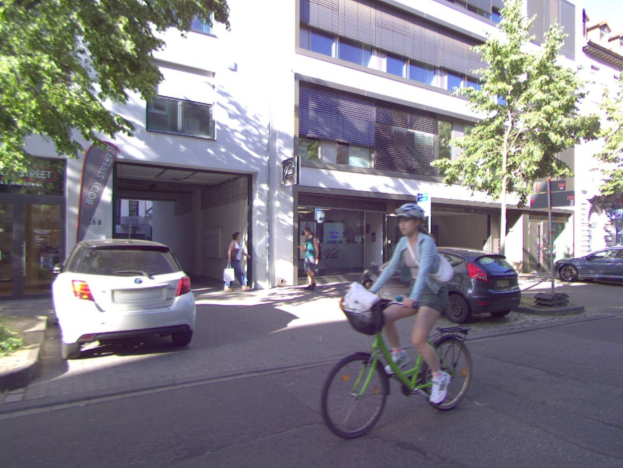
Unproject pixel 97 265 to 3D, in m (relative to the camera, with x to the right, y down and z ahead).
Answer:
(-2.72, 0.39, 5.19)

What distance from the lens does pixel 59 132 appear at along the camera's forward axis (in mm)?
6243

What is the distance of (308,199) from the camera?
14038 mm

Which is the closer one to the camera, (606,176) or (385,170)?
(385,170)

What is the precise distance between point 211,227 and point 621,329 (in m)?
13.4

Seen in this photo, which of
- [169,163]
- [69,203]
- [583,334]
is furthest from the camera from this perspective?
[169,163]

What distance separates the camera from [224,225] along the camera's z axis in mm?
15729

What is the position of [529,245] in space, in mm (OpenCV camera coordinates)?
(10823, 562, 20509)

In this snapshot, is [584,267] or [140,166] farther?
[584,267]

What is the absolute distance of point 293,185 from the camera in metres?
13.4

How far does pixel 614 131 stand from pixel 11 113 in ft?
64.6

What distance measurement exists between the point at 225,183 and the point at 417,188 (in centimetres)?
749

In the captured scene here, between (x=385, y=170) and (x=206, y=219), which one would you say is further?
(x=206, y=219)

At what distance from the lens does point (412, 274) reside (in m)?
3.81

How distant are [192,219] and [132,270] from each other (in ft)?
44.9

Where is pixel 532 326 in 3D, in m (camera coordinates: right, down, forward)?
(4.25, 1.70, 7.91)

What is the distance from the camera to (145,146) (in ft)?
36.8

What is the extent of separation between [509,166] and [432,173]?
13.9 ft

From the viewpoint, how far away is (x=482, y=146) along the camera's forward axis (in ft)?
39.6

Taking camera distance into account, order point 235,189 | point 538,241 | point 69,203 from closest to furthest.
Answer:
1. point 69,203
2. point 235,189
3. point 538,241

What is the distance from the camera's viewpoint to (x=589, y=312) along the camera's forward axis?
9.22 meters

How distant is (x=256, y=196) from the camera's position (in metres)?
12.9

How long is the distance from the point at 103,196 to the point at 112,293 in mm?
6554
